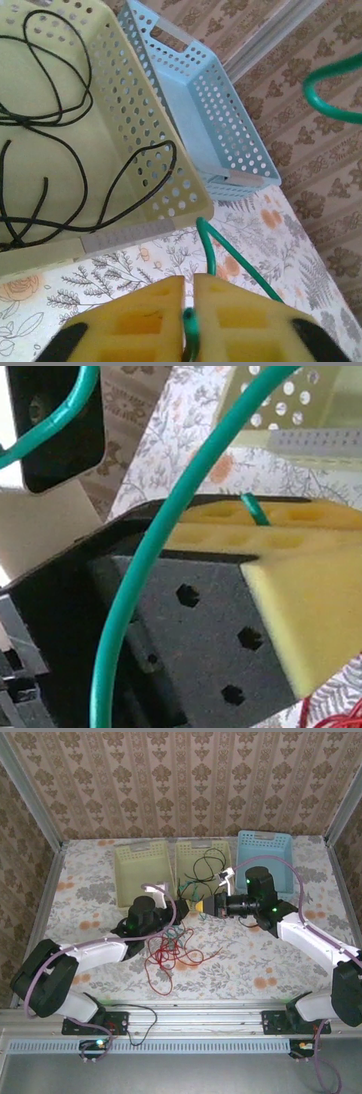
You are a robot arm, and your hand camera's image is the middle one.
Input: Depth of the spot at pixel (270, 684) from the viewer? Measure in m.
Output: 0.125
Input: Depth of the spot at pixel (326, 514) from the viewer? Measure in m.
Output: 0.150
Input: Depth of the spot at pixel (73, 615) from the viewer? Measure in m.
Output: 0.141
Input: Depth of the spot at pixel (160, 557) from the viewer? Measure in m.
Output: 0.128
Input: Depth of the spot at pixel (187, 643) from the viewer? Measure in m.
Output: 0.133
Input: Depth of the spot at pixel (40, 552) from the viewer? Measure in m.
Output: 0.161
